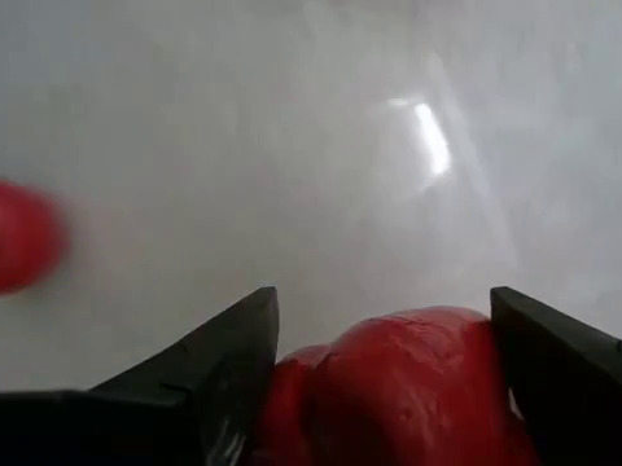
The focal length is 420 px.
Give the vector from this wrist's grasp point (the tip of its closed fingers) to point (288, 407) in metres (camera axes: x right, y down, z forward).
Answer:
(-0.023, 0.015, -0.023)

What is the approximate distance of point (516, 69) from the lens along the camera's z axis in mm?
262

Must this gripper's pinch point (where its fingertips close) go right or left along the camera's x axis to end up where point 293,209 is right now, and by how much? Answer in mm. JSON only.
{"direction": "left", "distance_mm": 30}

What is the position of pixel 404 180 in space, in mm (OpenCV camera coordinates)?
(62, -34, 274)

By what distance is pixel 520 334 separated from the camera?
0.285 ft

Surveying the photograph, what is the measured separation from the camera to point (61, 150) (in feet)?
0.97

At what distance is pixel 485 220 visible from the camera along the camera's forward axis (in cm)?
27.1

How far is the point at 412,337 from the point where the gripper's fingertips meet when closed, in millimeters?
27

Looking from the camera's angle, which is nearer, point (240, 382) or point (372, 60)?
point (240, 382)

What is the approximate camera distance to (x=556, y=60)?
0.26m

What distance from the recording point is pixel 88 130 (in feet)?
0.96

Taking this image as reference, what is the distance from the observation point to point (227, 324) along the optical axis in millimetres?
85

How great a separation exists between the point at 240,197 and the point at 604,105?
0.24 metres

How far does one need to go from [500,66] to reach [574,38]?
0.05 meters

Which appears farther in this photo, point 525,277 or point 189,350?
point 525,277

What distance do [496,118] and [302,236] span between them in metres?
0.15

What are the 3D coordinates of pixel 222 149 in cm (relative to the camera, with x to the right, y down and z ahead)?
(-5.8, -5.5, 28.4)

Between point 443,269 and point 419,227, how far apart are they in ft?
0.11

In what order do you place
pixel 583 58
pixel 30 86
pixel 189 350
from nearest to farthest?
1. pixel 189 350
2. pixel 583 58
3. pixel 30 86

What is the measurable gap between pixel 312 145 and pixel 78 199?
0.531 feet

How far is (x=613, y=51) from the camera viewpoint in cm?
25.5

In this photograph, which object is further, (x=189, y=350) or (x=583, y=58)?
(x=583, y=58)

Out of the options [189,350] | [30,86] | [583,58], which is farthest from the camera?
[30,86]

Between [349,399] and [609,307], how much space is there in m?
0.27

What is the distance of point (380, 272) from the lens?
11.03 inches

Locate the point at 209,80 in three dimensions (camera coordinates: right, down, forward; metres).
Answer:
(-0.066, -0.099, 0.282)

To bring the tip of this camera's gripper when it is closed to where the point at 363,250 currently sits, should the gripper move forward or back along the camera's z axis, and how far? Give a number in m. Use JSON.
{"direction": "forward", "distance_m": 0.172}
